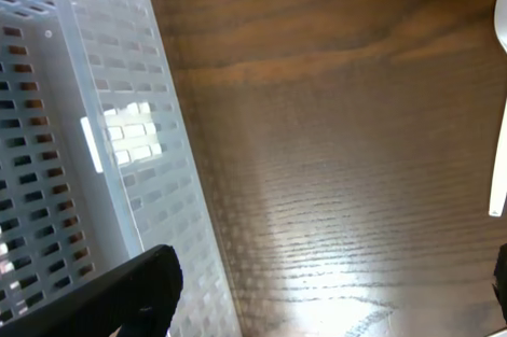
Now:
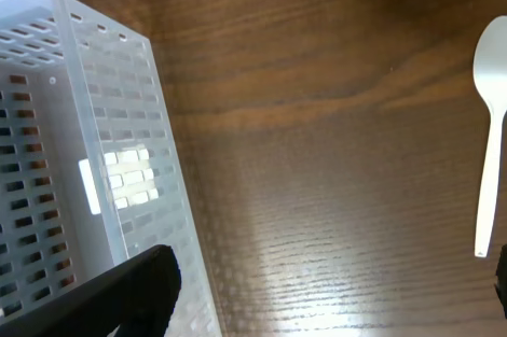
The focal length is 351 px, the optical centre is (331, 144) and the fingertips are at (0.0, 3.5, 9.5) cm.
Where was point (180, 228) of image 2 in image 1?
[185, 185]
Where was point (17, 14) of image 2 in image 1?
out of view
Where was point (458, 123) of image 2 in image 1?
[477, 75]
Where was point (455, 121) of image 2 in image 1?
[473, 73]
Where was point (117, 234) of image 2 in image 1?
[118, 187]
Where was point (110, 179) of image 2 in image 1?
[109, 130]
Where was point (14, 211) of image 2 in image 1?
[17, 167]
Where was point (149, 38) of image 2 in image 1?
out of view
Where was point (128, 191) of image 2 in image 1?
[129, 144]
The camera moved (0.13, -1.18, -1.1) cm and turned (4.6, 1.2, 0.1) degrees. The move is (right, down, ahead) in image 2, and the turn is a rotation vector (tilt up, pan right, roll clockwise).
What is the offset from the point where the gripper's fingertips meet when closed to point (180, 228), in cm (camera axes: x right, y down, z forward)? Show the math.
Same point in image 1: (185, 185)
Lens distortion: small, but there's too little parallax to triangulate reliably
Depth ≈ 25.4 cm
Right of the camera = (x - centre x) * depth / focal length = (180 - 331) * 25.4 / 351 = -10.9 cm
Down from the camera = (y - centre y) * depth / focal length = (228 - 144) * 25.4 / 351 = 6.1 cm
From the fingertips = (right, down, depth) - fingertips = (-10.9, 6.1, 25.4) - (0.0, 3.5, 9.5) = (-10.9, 2.6, 15.9) cm
Would closing now pinch that exact spot? no
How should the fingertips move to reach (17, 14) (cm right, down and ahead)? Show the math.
Same point in image 1: out of view, so can't triangulate
Depth ≈ 20.1 cm
Right of the camera ≈ -18.2 cm
Down from the camera ≈ -7.6 cm
From the fingertips = (right, down, depth) - fingertips = (-18.2, -7.6, 20.1) - (0.0, 3.5, 9.5) = (-18.2, -11.1, 10.6) cm
Would closing now pinch that exact spot? no
